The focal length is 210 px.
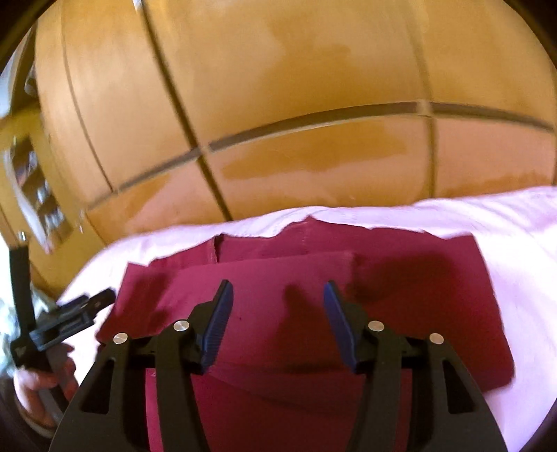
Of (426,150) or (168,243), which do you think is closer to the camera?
(426,150)

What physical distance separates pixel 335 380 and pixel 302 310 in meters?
0.069

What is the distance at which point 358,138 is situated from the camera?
0.968 ft

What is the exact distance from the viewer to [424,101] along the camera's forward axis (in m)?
0.220

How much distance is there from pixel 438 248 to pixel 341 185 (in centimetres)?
21.5

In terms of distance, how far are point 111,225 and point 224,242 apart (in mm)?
638

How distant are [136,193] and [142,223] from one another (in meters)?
0.108

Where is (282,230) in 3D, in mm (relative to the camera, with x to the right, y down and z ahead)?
(7, -5, 279)

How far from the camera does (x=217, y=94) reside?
297 millimetres

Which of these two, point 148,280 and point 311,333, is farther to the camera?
point 148,280

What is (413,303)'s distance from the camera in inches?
5.73

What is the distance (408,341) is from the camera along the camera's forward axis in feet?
0.226

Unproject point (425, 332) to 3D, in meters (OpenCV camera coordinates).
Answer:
(0.113, 0.075, 0.124)

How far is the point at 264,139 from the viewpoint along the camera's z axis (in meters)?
0.336

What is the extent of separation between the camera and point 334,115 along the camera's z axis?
0.283 m

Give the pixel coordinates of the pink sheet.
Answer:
(515, 236)

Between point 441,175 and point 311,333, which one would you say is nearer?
point 311,333

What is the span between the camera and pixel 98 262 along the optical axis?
0.445m
